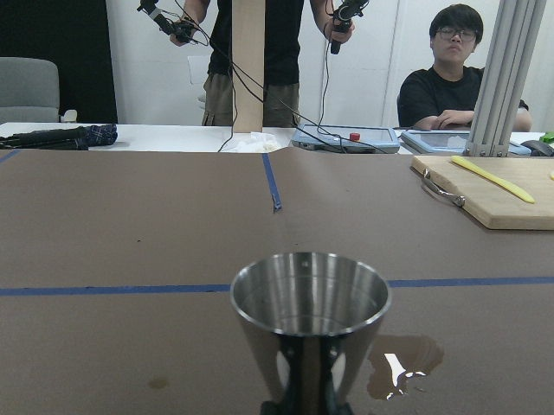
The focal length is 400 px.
### How far is the spot at pixel <453, 104> beyond the spot at pixel <482, 115> as seen from the camera?
[a] 1.59 metres
[b] 0.96 metres
[b]

### How far is the spot at pixel <359, 133> beyond the spot at pixel <8, 302> as seen from the camera?
[a] 0.12 metres
[b] 0.79 metres
[c] 0.42 metres
[d] 0.22 metres
[b]

### How far is the spot at pixel <403, 30> beyond the small shiny steel hourglass jigger located at <312, 311> as seen from the camera?
[a] 0.75 metres
[b] 2.23 metres
[c] 1.29 metres
[d] 3.84 metres
[b]

### How far is the spot at pixel <3, 73> beyond the spot at pixel <277, 105> as seen from the camera?
[a] 0.41 metres
[b] 0.21 metres
[a]

### Straight-line distance, the small shiny steel hourglass jigger located at <312, 311> to the spot at pixel <3, 73>?
[a] 5.03 metres
[b] 2.40 metres
[b]

